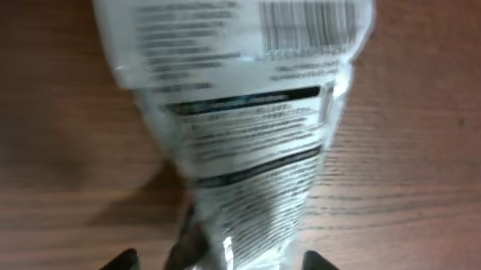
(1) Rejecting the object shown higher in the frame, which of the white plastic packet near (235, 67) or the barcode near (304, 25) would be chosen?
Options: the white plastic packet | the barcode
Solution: the white plastic packet
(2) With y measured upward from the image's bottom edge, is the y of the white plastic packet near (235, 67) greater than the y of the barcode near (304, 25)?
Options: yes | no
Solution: no
